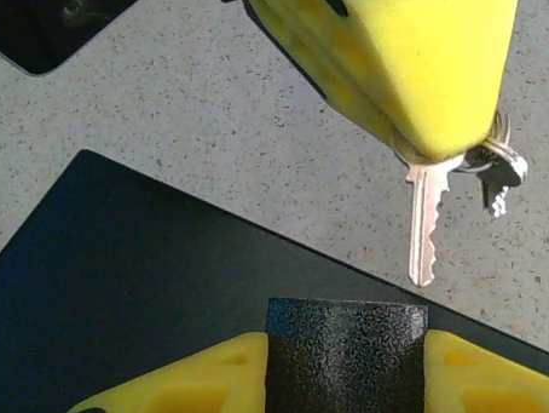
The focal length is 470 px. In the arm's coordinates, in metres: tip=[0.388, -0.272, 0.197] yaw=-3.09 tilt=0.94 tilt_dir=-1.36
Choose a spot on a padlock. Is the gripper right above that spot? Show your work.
Padlock: at (346, 379)
Going straight down, the gripper lands at: (343, 363)
Offset right in the image ≈ 0.002 m
Offset up in the image ≈ -0.003 m
Image right, in the arm's axes = (cos(yaw), sin(yaw)) = (cos(-3.09), sin(-3.09)) = (-0.999, -0.052)
Image up, in the arm's axes = (-sin(yaw), cos(yaw)) = (0.052, -0.999)
Move = offset right × image right + offset up × image up = 0.002 × (-0.999, -0.052) + (-0.003) × (0.052, -0.999) = (-0.002, 0.003) m
Goal = tip + move = (0.388, -0.272) + (-0.002, 0.003) = (0.386, -0.269) m
Distance to move = √((-0.002)² + 0.003²) = 0.004 m
Lined up (within 0.02 m)? 0.004 < 0.02, so yes
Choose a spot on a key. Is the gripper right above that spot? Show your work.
Key: at (425, 221)
Going straight down, the gripper lands at: (343, 363)
Offset right in the image ≈ 0.017 m
Offset up in the image ≈ 0.025 m
Image right, in the arm's axes = (cos(yaw), sin(yaw)) = (cos(-3.09), sin(-3.09)) = (-0.999, -0.052)
Image up, in the arm's axes = (-sin(yaw), cos(yaw)) = (0.052, -0.999)
Move = offset right × image right + offset up × image up = 0.017 × (-0.999, -0.052) + 0.025 × (0.052, -0.999) = (-0.016, -0.026) m
Goal = tip + move = (0.388, -0.272) + (-0.016, -0.026) = (0.372, -0.298) m
Distance to move = √((-0.016)² + (-0.026)²) = 0.031 m
Lined up (within 0.02 m)? 0.031 ≥ 0.02, so no
